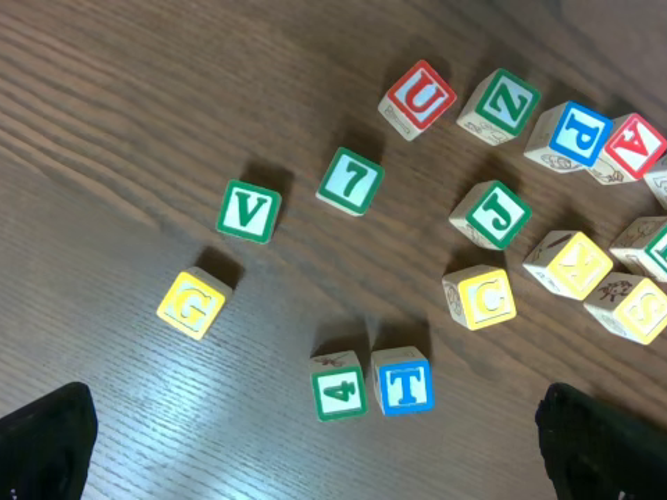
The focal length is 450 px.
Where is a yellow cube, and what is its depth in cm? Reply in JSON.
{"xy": [196, 296], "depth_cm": 25.8}
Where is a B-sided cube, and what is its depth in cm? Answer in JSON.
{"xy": [491, 215], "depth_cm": 26.0}
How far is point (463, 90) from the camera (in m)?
0.286
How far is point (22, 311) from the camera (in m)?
0.286
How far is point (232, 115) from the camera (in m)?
0.282
